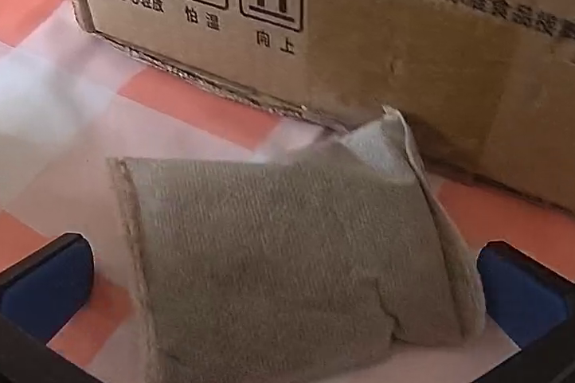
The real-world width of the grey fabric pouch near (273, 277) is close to 5.3 centimetres.
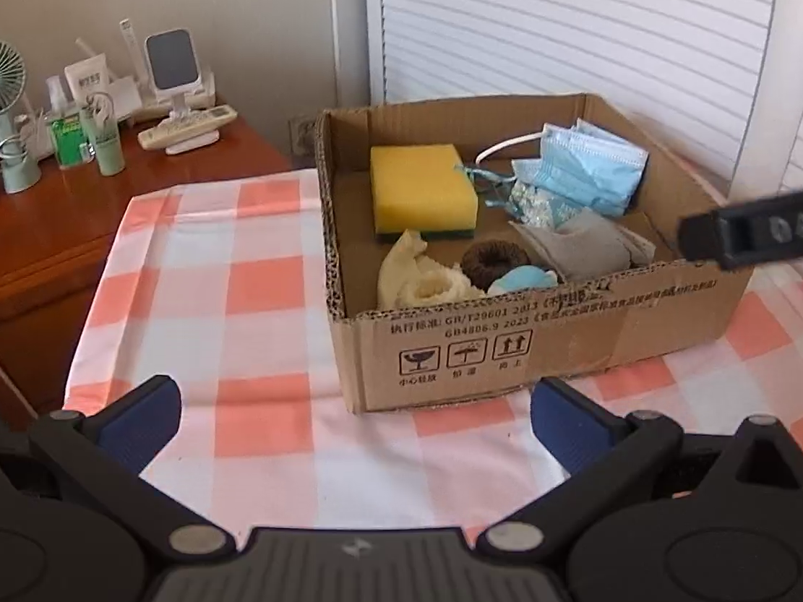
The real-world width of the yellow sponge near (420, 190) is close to 6.9 centimetres.
